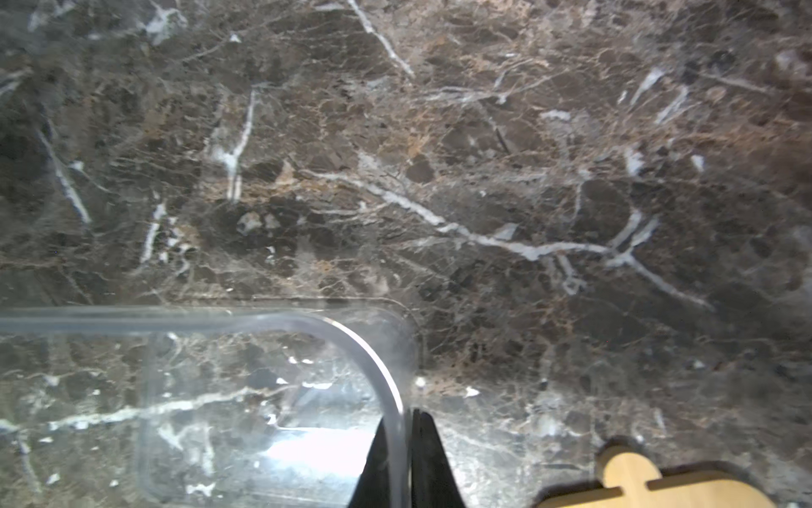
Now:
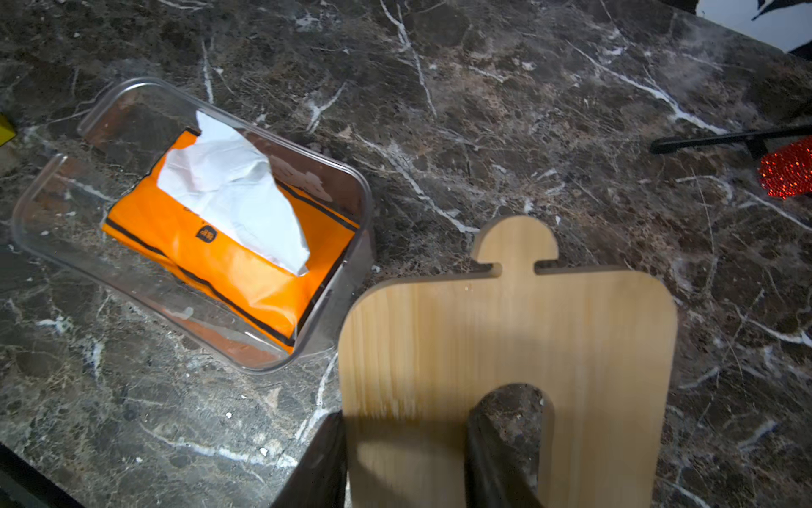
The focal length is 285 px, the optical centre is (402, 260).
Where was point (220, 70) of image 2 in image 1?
[78, 165]
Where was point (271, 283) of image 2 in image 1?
out of view
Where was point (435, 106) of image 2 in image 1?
[405, 58]
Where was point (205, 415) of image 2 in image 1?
out of view
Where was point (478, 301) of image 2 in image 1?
moved
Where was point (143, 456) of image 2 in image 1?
out of view
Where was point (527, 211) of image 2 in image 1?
[634, 172]
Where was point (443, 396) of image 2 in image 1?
moved
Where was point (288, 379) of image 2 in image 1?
out of view
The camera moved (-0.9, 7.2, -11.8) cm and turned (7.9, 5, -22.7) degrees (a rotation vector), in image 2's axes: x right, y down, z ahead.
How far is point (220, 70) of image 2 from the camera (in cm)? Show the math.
Same point in image 1: (78, 165)
Lens distortion: small, but non-square pixels can throw off triangulation
Depth by eye ≈ 31.5 cm
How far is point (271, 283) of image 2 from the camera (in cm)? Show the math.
Same point in image 1: out of view, so can't triangulate
Depth by eye ≈ 17.0 cm
